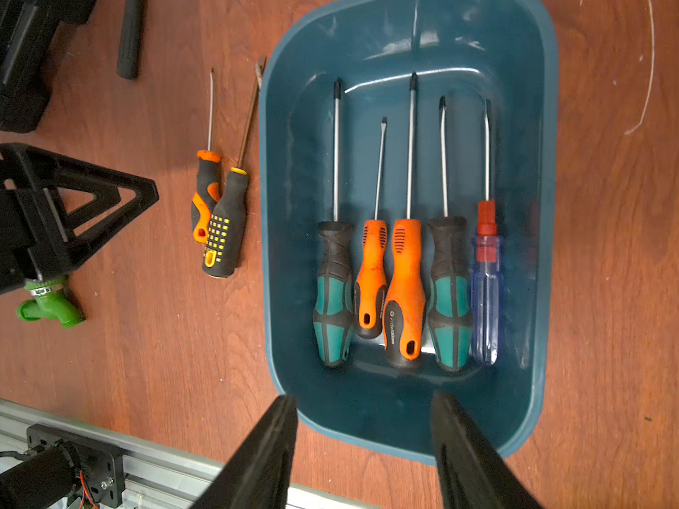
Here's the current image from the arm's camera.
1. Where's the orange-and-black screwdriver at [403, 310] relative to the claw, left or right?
right
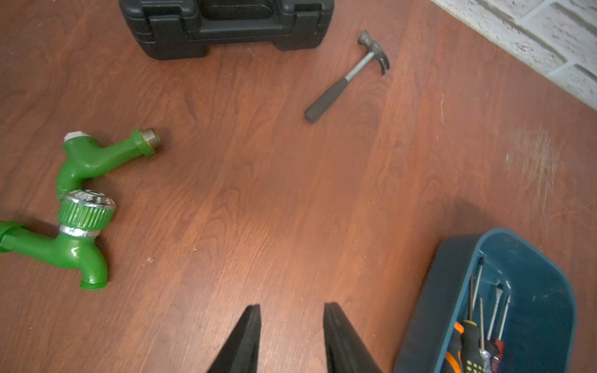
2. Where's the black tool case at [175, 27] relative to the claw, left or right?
left
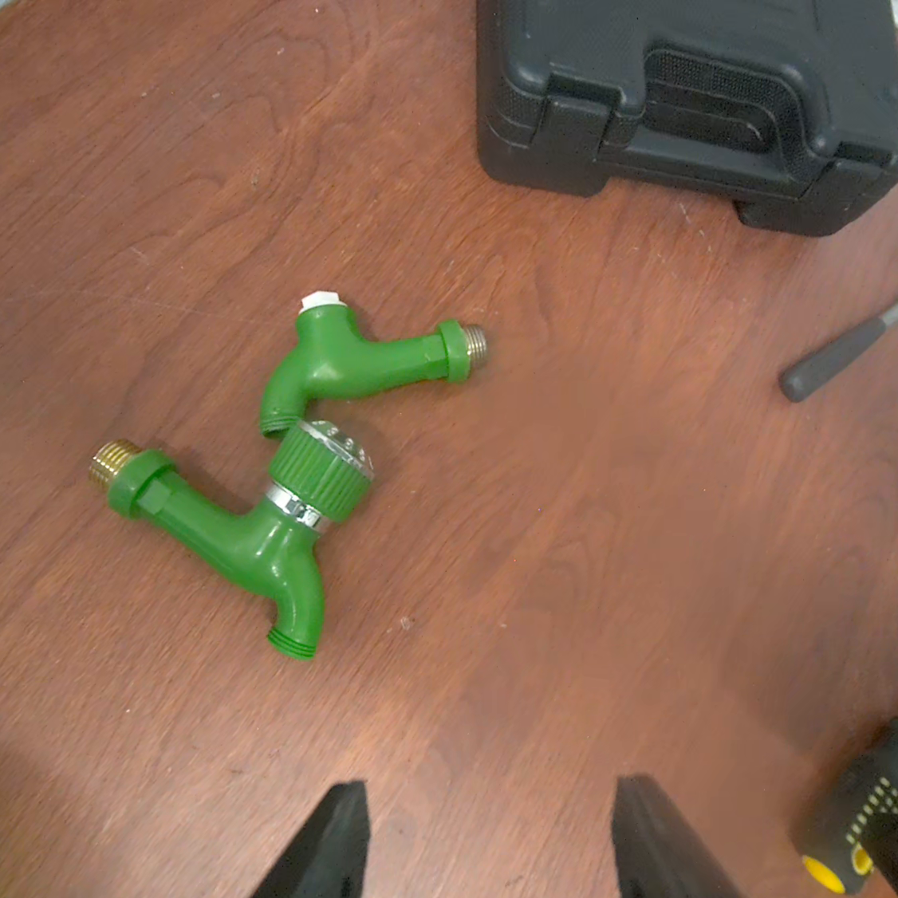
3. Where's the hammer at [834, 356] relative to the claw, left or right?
right
